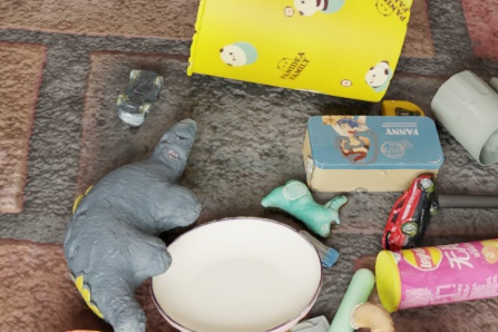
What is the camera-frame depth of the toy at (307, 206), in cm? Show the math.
Opposite edges: (271, 190), (338, 223)
Actual size across the view ≈ 9.1 cm
Apparent size = √((338 − 271)² + (223 − 190)²) = 75 px
Focal length ≈ 1020 px
Depth = focal length × actual size ÷ apparent size = 1020 × 9.1 ÷ 75 = 123.8 cm
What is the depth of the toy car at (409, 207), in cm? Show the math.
Opposite edges: (430, 173), (393, 251)
Actual size across the view ≈ 10.5 cm
Apparent size = √((430 − 393)² + (251 − 173)²) = 86 px
Depth = focal length × actual size ÷ apparent size = 1020 × 10.5 ÷ 86 = 124.5 cm
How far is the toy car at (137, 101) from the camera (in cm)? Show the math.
Opposite edges: (151, 70), (125, 123)
Actual size across the view ≈ 7.7 cm
Apparent size = √((151 − 125)² + (123 − 70)²) = 59 px
Depth = focal length × actual size ÷ apparent size = 1020 × 7.7 ÷ 59 = 133.1 cm
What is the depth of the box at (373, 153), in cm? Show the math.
Opposite edges: (303, 153), (443, 153)
Actual size across the view ≈ 17.8 cm
Apparent size = 443 − 303 = 140 px
Depth = focal length × actual size ÷ apparent size = 1020 × 17.8 ÷ 140 = 129.7 cm
